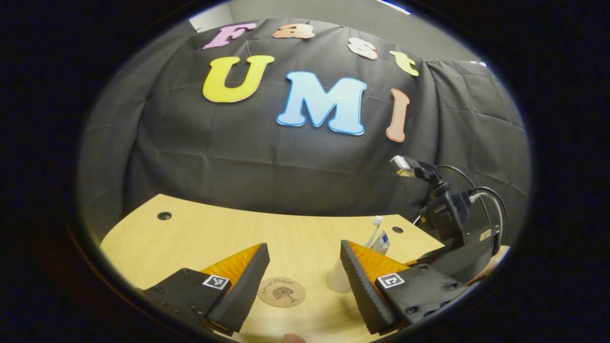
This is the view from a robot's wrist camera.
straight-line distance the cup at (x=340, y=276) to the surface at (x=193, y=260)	0.340 m
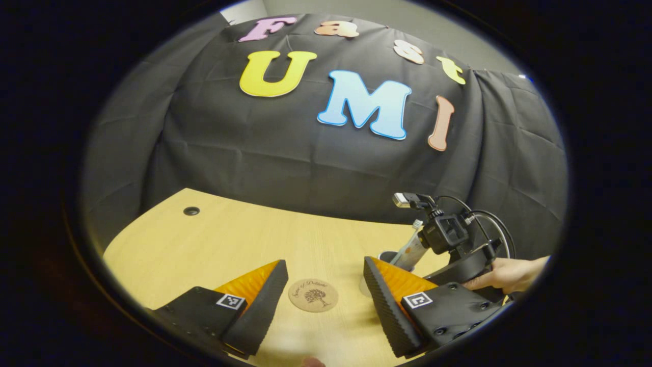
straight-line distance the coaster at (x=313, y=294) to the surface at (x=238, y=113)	0.782 m
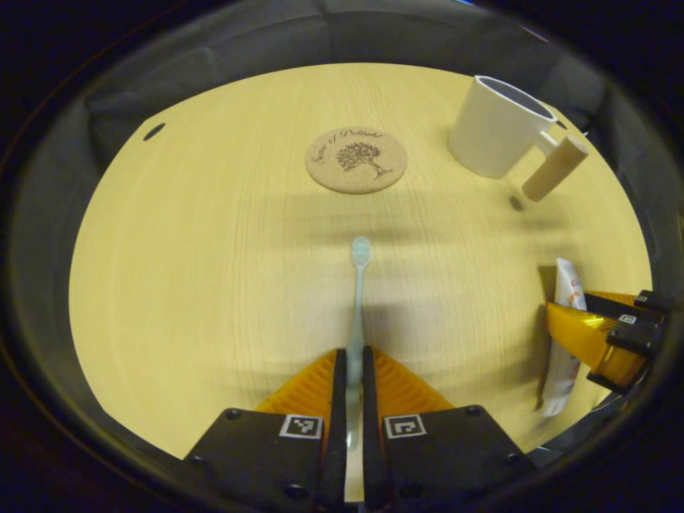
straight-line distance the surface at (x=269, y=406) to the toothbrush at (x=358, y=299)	0.107 m
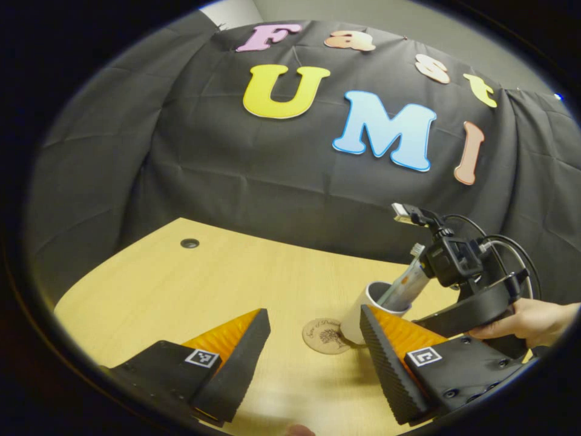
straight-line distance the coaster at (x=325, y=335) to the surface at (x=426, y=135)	0.881 m
